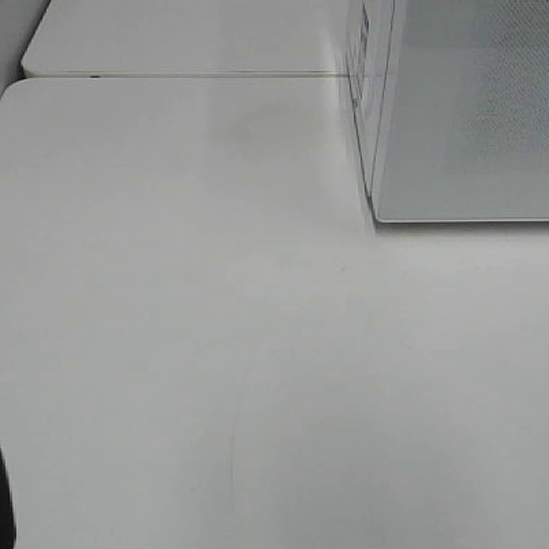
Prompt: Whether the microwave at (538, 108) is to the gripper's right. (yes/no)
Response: Yes

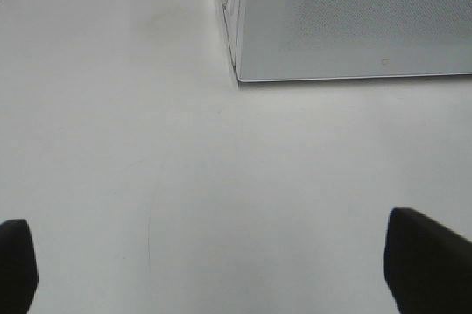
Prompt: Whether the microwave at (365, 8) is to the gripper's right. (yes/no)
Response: Yes

